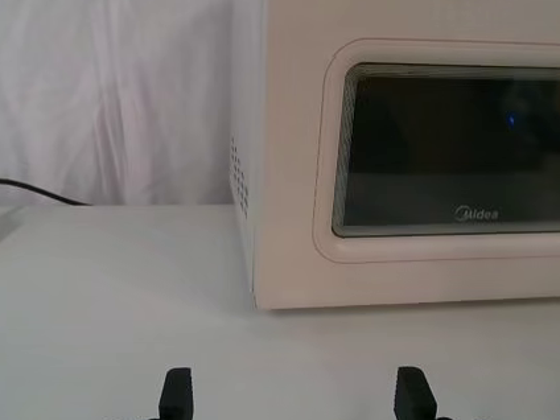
### how far the surface at 247,252 from the surface at 231,222
Give it in cm. Leave out the unit.
16.3

### Out of the surface at 247,252 and the surface at 276,193, which is closer in?
surface at 276,193

### Distance of the surface at 303,407 from the lens (cm)? Leave out the unit.
32.1

### Report the depth value at the surface at 231,222. Give it in cm. Leave out the unit.
57.9

### Tell me the distance from the viewpoint to the surface at 482,235. Give it in cm. Leave out the unit.
40.5

